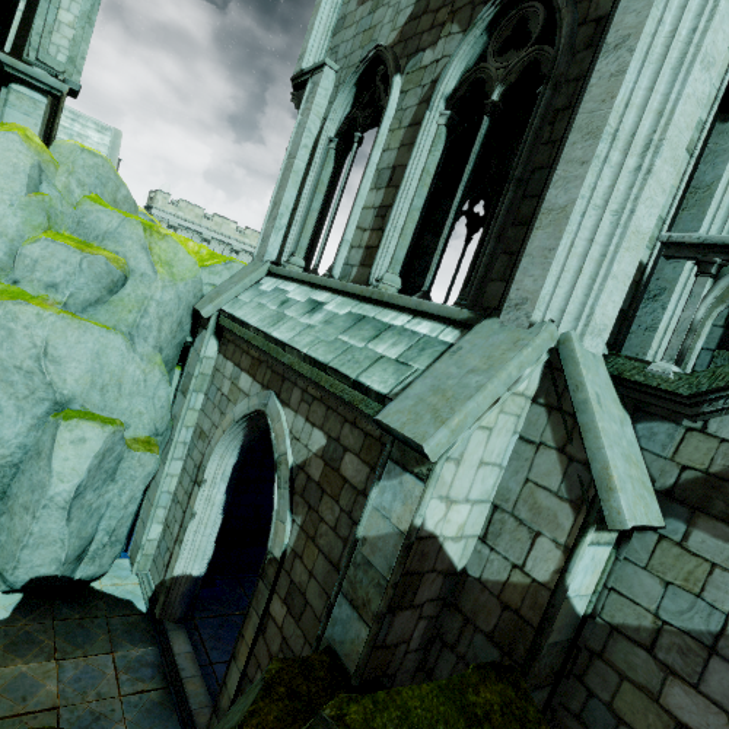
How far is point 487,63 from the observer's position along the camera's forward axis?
6579mm

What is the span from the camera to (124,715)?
7.11 m

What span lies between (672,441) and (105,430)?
7924 millimetres

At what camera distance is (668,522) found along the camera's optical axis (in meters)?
4.43

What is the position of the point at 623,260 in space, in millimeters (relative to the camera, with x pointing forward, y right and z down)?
(4686, 2460, -1003)

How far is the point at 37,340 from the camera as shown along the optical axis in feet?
23.8

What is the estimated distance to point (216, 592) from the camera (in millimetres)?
10444

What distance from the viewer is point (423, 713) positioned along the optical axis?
3.25m

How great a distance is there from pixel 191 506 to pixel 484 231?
8.10m

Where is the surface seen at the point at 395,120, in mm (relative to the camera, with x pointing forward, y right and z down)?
(7904, 491, -4097)

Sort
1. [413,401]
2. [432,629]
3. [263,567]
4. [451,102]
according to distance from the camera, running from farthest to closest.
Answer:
[451,102] → [263,567] → [432,629] → [413,401]

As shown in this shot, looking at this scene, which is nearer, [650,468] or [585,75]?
[650,468]

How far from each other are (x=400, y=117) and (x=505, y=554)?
6.78 meters

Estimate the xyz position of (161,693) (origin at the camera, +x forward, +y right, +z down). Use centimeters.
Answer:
(771, -350, 562)

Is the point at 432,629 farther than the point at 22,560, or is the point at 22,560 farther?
the point at 22,560

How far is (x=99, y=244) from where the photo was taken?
879 centimetres

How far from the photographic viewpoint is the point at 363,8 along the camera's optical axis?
9628mm

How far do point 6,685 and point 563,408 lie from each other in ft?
29.4

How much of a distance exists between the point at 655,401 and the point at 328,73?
8998 mm

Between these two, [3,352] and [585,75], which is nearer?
[585,75]

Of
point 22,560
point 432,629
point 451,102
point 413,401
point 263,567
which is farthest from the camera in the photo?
point 22,560

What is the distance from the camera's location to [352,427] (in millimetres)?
5886

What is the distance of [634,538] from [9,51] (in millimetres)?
12456
